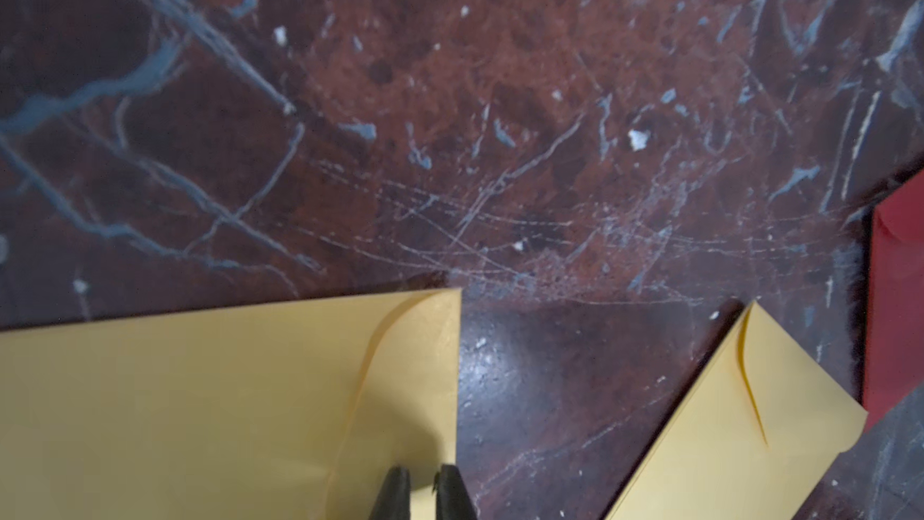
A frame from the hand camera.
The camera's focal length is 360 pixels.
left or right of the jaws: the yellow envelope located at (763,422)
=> right
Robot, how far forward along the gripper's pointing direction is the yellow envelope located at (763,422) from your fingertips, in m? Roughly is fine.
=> 0.04 m
